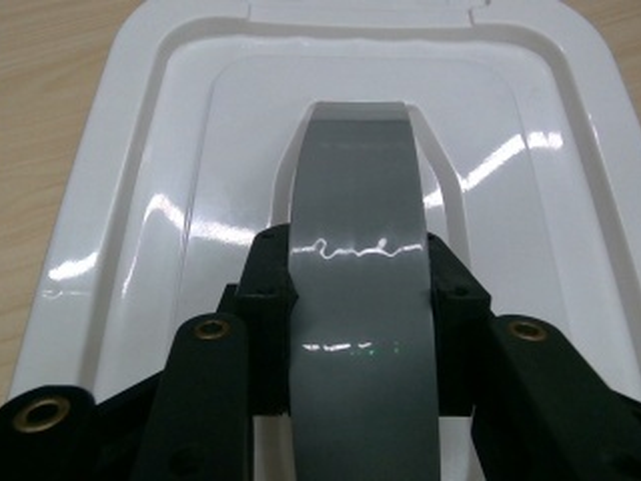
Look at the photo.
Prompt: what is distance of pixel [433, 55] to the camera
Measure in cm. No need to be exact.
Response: 20 cm

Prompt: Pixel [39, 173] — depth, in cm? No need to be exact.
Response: 20 cm

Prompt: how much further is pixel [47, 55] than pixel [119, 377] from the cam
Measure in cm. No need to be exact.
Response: 12 cm

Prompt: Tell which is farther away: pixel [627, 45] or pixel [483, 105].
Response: pixel [627, 45]

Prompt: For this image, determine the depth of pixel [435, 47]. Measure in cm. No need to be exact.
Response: 20 cm

